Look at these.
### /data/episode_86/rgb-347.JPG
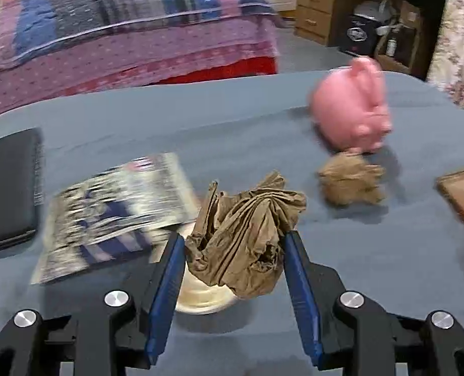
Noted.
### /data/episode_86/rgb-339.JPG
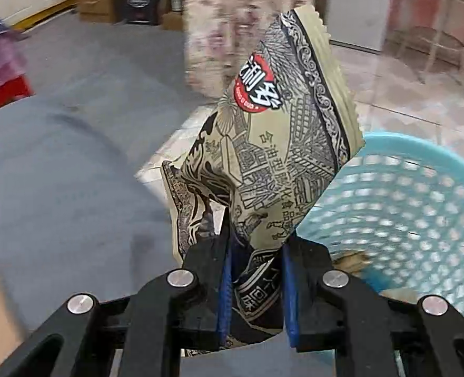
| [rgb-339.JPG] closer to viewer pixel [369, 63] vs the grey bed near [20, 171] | the grey bed near [20, 171] |
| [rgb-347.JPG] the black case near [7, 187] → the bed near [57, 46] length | 792 millimetres |
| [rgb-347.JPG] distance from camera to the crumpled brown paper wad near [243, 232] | 114 millimetres |
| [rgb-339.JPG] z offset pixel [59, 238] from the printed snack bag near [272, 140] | 157 millimetres |
